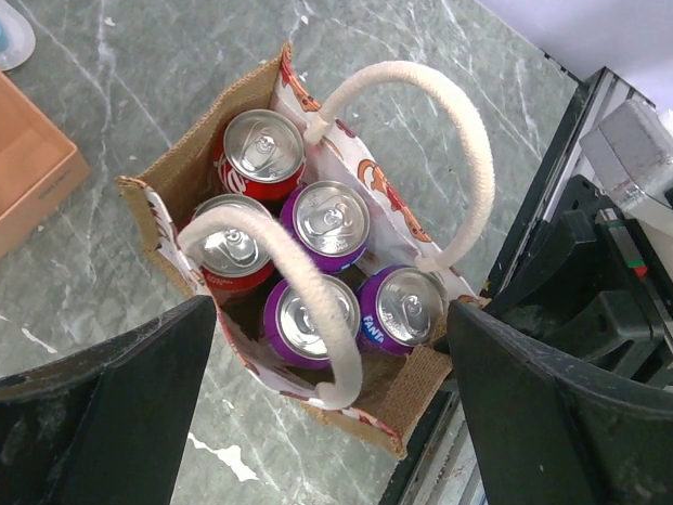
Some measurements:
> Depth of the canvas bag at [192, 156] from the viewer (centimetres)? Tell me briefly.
About 25.6 centimetres.
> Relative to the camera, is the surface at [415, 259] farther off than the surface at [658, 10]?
No.
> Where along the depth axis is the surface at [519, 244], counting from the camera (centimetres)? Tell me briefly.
Depth: 47.1 centimetres.
